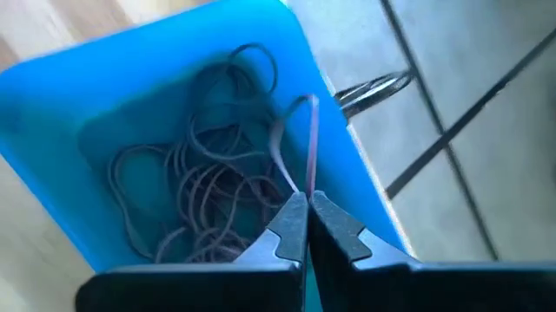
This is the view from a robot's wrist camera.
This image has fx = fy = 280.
- closer: pixel column 202, row 191 or pixel column 418, row 154: Pixel column 202, row 191.
- more distant: pixel column 147, row 164 or pixel column 268, row 104: Pixel column 268, row 104.
- pixel column 55, row 170 distance from lens: 4.3 in.
- viewer distance to pixel column 51, row 249: 5.6 in.
- pixel column 197, row 74 observed depth: 7.0 in.
